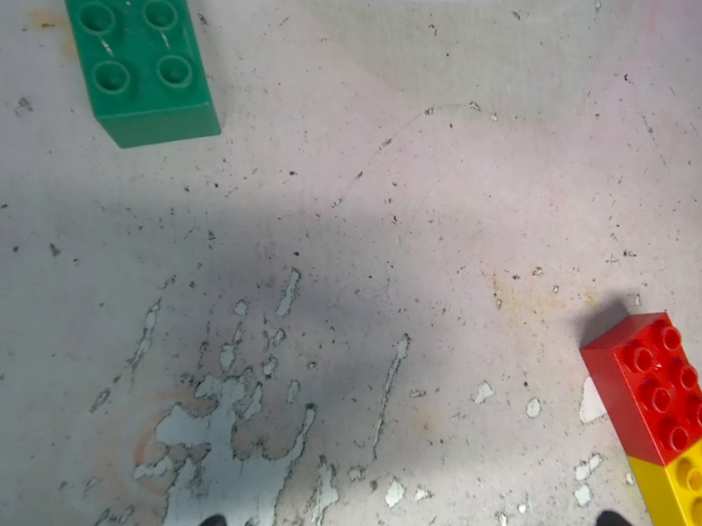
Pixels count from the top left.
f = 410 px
In the picture, do the jaws of the gripper sit to the left or to the right of the yellow brick near 693,493?
[A] right
[B] left
B
Would the green brick near 147,86 be to the right of the fingers in this picture?
[A] Yes
[B] No
B
Would a 3 cm advance of the gripper leave its fingertips short of the spot where they're even with the green brick near 147,86?
[A] Yes
[B] No
A
To reach the yellow brick near 693,493, which vertical direction in the picture must the green brick near 147,86 travel?
[A] down
[B] up
A
